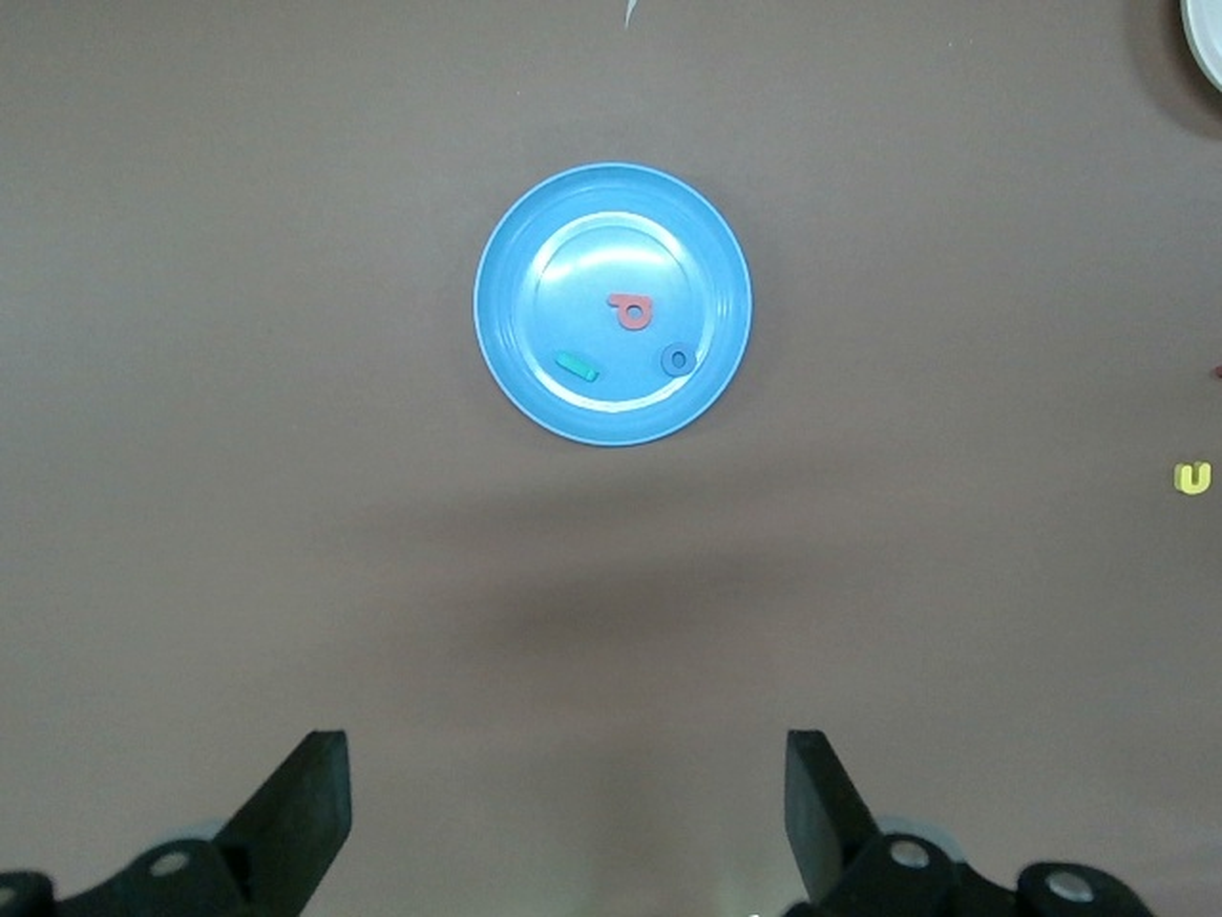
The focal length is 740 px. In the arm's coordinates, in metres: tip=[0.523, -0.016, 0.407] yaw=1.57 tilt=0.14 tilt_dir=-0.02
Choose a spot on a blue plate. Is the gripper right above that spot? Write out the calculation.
Blue plate: at (522, 375)
Where the gripper would land: (603, 433)
Offset right in the image ~ -0.059 m
Offset up in the image ~ 0.043 m
Image right, in the arm's axes = (cos(yaw), sin(yaw)) = (cos(1.57), sin(1.57)) = (0.001, 1.000)
Image up, in the arm's axes = (-sin(yaw), cos(yaw)) = (-1.000, 0.001)
Move = offset right * image right + offset up * image up = -0.059 * (0.001, 1.000) + 0.043 * (-1.000, 0.001) = (-0.043, -0.059) m
Goal = tip + move = (0.523, -0.016) + (-0.043, -0.059) = (0.480, -0.075) m
Length of the move = sqrt((-0.043)**2 + (-0.059)**2) = 0.073 m
Lined up (within 0.02 m)? 0.073 >= 0.02, so no
